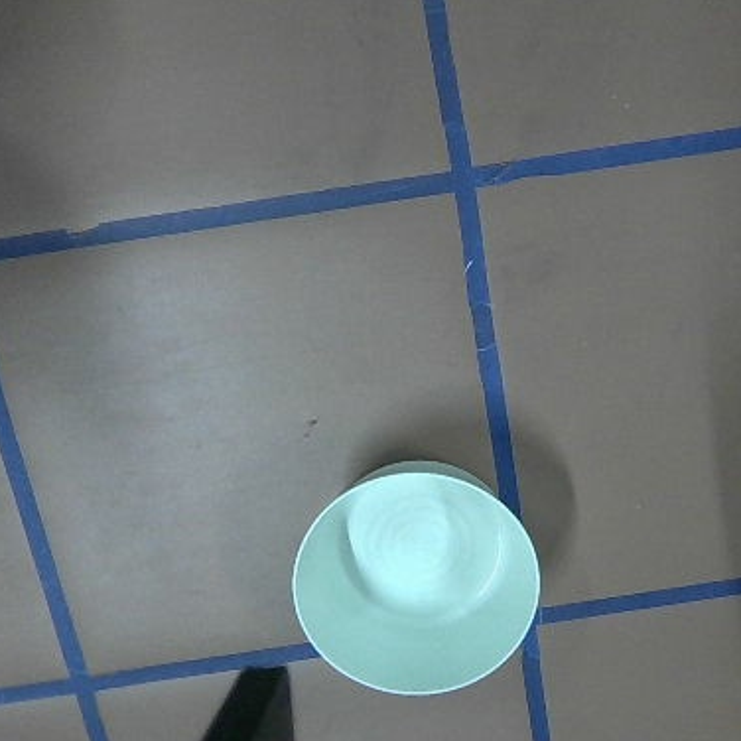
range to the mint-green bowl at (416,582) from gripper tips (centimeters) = 34.5
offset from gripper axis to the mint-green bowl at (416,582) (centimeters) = 5.6 left, 10.4 down
